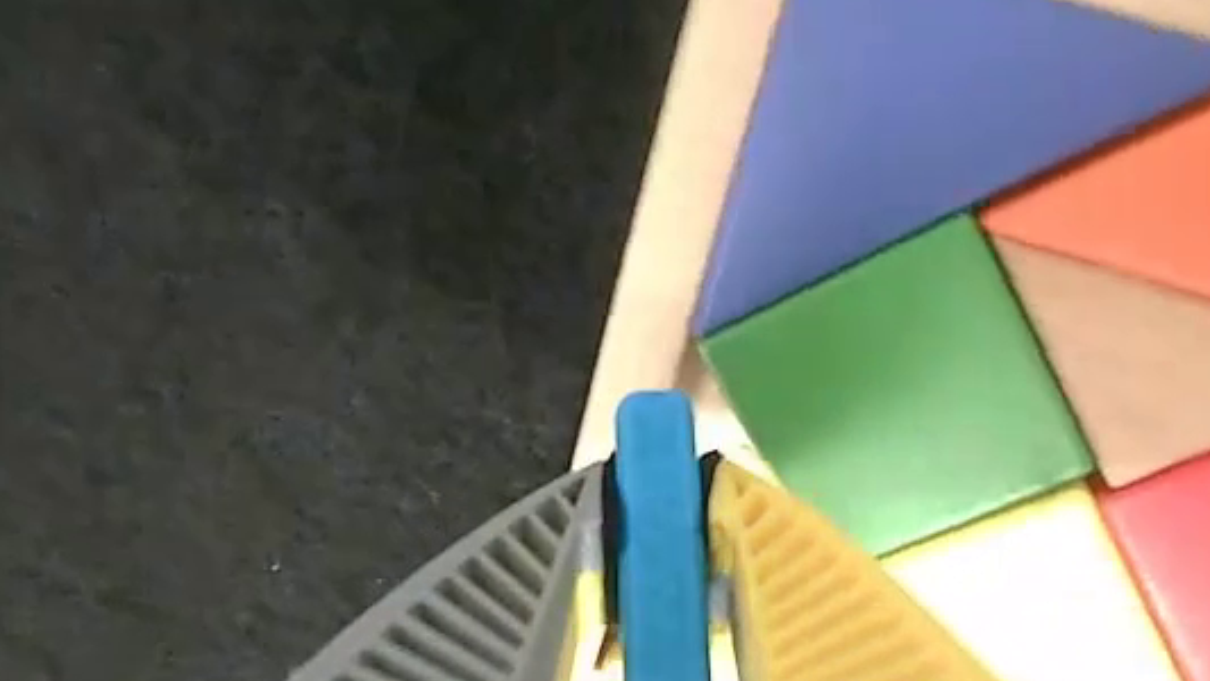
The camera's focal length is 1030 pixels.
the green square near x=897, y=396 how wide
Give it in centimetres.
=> 3.4 centimetres.
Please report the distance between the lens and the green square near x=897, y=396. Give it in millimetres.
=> 122 millimetres.
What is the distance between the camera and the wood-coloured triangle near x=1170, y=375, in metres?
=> 0.117 metres.
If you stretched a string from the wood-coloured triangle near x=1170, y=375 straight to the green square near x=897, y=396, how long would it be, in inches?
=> 1.2 inches.
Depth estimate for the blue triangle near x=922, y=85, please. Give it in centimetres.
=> 11.0 centimetres.
